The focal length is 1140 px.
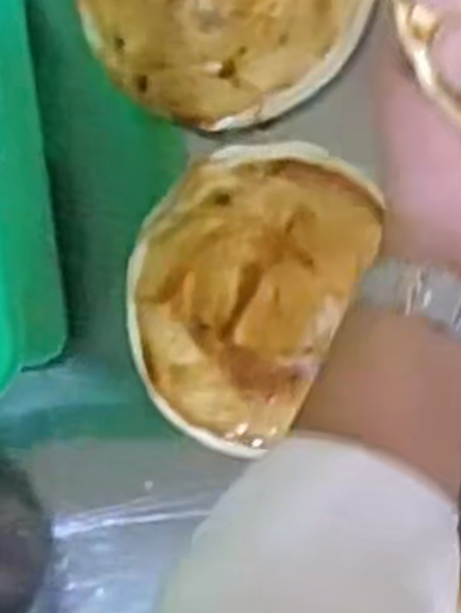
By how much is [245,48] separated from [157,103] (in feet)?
0.167

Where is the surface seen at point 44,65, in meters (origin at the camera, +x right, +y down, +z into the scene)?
(-0.100, -0.130, 0.640)

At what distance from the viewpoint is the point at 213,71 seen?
0.565 metres

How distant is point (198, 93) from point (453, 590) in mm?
287

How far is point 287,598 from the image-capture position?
34.9 centimetres

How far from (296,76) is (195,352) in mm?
140

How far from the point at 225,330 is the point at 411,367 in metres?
0.155

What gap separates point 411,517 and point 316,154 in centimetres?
23.4

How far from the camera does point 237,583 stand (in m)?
0.361

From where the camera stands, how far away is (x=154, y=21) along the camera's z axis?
573mm

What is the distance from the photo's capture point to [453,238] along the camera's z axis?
0.411 m

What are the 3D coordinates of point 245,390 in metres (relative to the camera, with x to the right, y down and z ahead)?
(0.007, 0.040, 0.540)

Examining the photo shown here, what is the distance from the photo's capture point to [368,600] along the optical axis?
0.339 m

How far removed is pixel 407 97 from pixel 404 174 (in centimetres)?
2.8

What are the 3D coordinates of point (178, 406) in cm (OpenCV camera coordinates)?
(-2.5, 4.8, 55.1)

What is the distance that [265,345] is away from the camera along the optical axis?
1.758ft

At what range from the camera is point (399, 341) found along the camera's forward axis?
40.5cm

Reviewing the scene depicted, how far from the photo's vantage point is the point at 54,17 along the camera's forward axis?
64.1 cm
